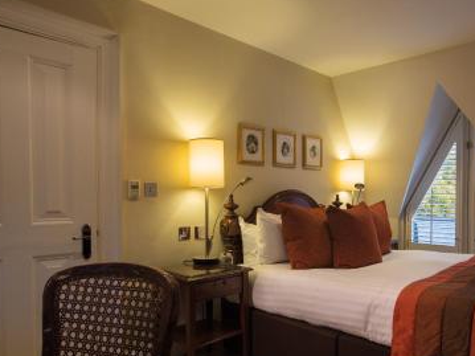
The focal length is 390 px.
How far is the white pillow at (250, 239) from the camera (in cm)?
306.6
